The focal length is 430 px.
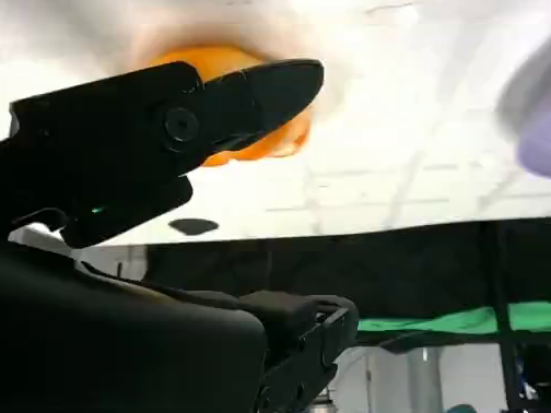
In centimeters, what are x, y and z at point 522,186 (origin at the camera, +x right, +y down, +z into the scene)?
(23.3, -1.9, 40.4)

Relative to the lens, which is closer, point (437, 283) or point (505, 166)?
point (505, 166)

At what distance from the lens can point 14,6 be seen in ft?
0.588

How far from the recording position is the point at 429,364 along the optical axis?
5.562 feet

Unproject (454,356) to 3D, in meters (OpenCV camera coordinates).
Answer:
(0.722, 0.610, 1.706)

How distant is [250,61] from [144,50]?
52mm

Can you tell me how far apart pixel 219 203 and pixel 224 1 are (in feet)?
0.864

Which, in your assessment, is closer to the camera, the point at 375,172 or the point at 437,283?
the point at 375,172

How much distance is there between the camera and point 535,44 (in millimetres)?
213

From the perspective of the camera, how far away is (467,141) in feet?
1.037

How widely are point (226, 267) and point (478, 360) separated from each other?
1.298 m

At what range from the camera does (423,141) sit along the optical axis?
315mm

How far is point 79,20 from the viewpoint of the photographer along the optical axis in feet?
0.619

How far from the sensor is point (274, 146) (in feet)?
0.732

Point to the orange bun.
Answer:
(280, 138)

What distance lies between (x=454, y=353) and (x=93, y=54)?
72.14 inches

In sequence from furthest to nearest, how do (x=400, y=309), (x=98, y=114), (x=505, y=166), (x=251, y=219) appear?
(x=400, y=309), (x=251, y=219), (x=505, y=166), (x=98, y=114)

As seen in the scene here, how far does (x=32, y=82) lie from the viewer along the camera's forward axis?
0.228 meters
